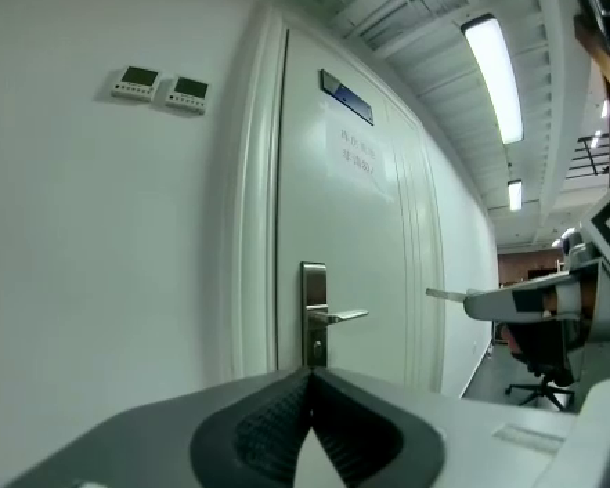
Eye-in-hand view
Does the camera see the spot at 296,351 at a greater distance than the spot at 179,358? Answer yes or no.
Yes

Pick the farther one: the spot at 316,311 or the spot at 209,219.
The spot at 316,311

What's the z-distance of the spot at 154,127 from the camera? Roughly is fine.
32 cm

what is distance of the spot at 180,235 to the camera
Roughly is fine.
33 cm

How much distance lies between the spot at 180,235 and the spot at 195,407, point to point? Roughly is fine.
33 cm

